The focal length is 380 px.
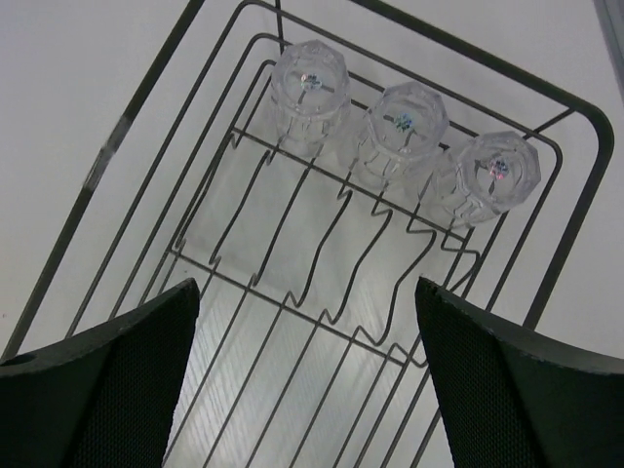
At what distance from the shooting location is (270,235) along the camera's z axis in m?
0.320

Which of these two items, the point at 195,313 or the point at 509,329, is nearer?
the point at 509,329

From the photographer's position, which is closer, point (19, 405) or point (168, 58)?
point (19, 405)

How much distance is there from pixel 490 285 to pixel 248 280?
8.02 inches

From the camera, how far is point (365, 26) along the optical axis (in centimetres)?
32.8

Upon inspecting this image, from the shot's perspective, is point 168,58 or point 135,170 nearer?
point 168,58

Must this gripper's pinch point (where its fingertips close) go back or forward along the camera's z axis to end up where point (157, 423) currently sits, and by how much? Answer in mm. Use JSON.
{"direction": "back", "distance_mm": 41}

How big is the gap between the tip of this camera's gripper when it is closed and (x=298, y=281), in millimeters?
171

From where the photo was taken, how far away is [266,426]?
0.309 m

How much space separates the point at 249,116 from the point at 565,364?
0.301m

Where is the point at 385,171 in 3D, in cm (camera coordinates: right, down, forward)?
(5.1, -4.4, 26.0)

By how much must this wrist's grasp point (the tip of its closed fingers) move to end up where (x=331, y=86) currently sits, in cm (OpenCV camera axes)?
(1.5, -11.3, 8.6)

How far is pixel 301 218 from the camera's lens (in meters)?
0.321

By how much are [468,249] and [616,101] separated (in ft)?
0.602

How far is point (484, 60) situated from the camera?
0.213m

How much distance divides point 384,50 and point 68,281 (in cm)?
33.4

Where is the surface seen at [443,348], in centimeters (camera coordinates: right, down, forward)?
(4.0, 3.4, 11.5)

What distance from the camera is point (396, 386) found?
0.314 m

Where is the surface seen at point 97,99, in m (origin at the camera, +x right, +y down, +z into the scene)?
(-0.184, -0.117, 0.327)

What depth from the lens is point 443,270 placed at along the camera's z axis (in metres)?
0.318

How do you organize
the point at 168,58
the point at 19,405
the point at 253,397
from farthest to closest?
1. the point at 253,397
2. the point at 168,58
3. the point at 19,405

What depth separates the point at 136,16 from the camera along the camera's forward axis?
0.330 meters

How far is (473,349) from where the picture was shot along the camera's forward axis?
9.4 cm

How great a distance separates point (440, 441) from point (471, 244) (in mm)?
166

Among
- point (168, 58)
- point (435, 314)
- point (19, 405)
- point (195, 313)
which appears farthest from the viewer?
point (168, 58)

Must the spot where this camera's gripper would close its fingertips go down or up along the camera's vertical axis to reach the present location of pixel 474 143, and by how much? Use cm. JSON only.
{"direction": "up", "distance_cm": 7.7}

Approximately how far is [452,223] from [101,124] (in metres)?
0.305
